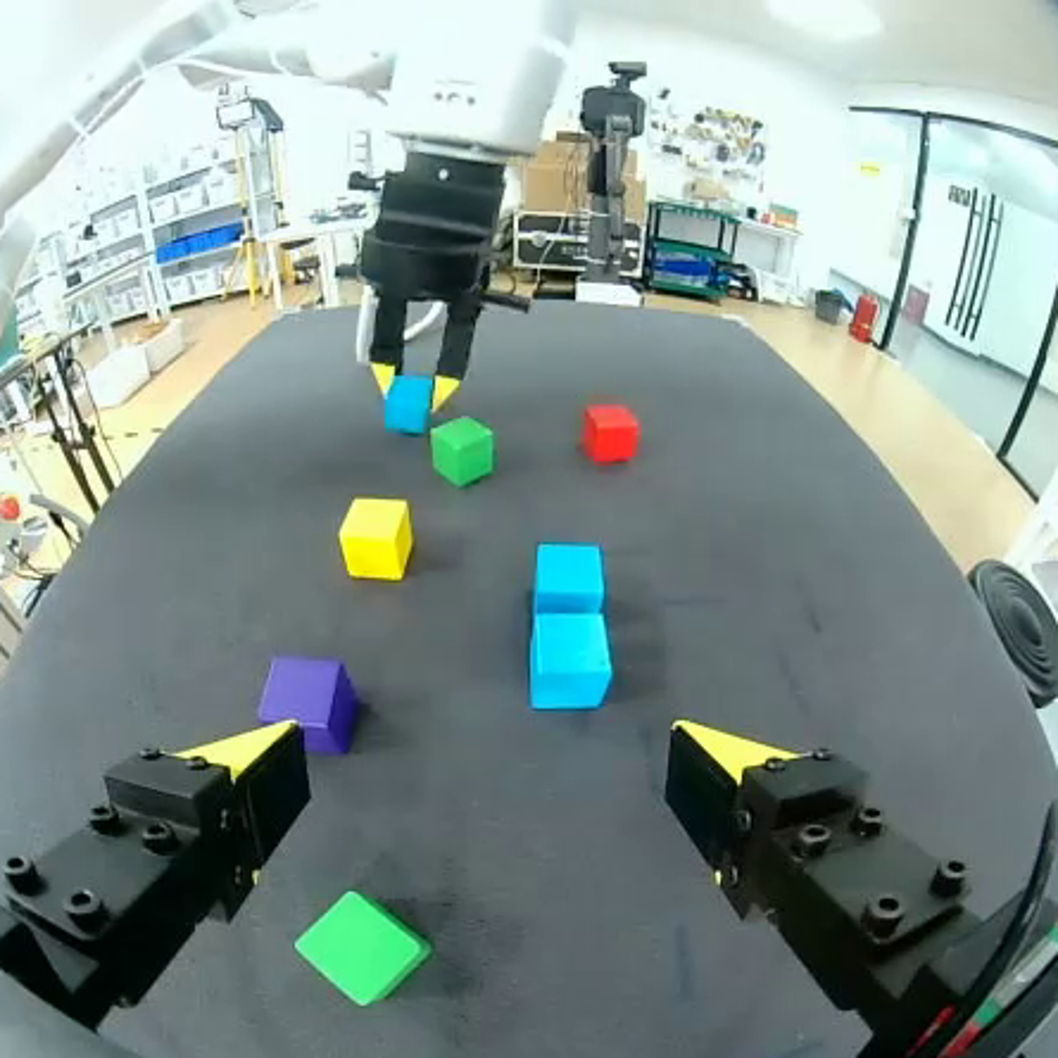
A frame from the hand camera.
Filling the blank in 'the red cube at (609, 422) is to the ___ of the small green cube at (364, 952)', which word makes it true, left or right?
right
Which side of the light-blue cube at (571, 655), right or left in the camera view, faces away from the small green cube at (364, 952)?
right
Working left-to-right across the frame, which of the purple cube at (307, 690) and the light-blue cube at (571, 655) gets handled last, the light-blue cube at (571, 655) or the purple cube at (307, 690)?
the light-blue cube
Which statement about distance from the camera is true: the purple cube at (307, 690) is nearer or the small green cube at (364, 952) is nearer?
the small green cube is nearer
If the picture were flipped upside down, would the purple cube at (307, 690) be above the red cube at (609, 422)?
yes
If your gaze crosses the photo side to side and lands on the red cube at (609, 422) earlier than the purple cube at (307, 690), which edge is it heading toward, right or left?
left
